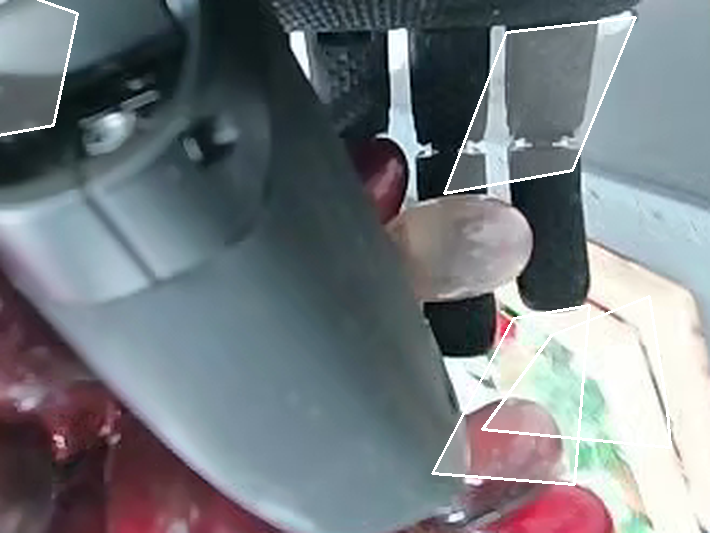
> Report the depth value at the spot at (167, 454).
Measured from the camera, the spot at (167, 454) is 3.3 inches away.
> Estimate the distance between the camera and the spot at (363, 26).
The camera sees the spot at (363, 26) at a depth of 3.4 inches.
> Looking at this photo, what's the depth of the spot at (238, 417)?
The camera sees the spot at (238, 417) at a depth of 2.7 inches.
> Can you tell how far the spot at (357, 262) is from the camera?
The depth at the spot at (357, 262) is 2.7 inches.
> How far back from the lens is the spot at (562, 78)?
The spot at (562, 78) is at a depth of 5.3 inches.
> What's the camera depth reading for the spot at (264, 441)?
The range from the camera to the spot at (264, 441) is 2.7 inches.
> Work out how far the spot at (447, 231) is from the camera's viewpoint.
Along the camera's viewing axis, the spot at (447, 231) is 4.6 inches out.
